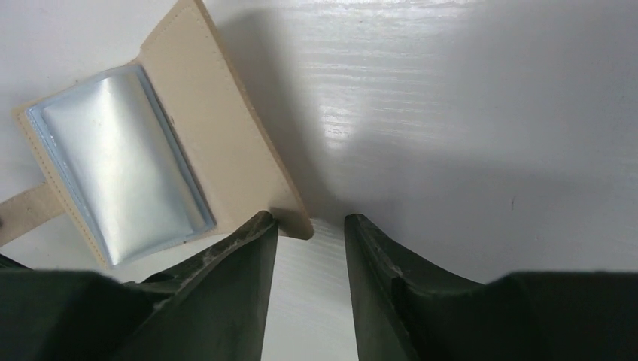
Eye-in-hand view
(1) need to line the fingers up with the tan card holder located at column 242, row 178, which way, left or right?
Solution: left
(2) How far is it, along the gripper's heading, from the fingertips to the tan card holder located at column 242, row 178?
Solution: roughly 1.2 cm
